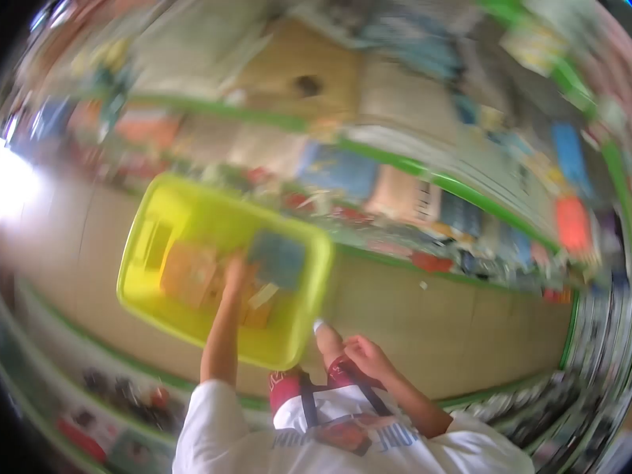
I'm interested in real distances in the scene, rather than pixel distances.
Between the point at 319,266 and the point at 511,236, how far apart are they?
0.754m

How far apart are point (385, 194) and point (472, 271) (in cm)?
84.0

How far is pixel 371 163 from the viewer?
56.2cm

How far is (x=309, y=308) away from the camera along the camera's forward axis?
0.601 metres

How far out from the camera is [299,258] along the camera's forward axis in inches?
30.07

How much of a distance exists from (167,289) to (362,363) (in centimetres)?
66.1

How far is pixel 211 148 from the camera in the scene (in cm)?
60.5

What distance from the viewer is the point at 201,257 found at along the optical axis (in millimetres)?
782

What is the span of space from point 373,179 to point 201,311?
68.8cm

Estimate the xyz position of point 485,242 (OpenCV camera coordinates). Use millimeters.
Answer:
(583, 23, 688)

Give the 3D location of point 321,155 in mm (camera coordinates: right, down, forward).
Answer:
(10, -192, 549)

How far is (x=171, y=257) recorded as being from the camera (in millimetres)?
749

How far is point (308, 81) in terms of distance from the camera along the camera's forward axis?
27.2cm

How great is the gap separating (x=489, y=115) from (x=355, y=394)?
2.486ft

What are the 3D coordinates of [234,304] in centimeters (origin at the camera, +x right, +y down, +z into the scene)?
(-17.5, 14.4, 48.3)

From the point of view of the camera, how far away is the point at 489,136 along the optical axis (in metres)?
0.435

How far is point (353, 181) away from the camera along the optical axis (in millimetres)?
576
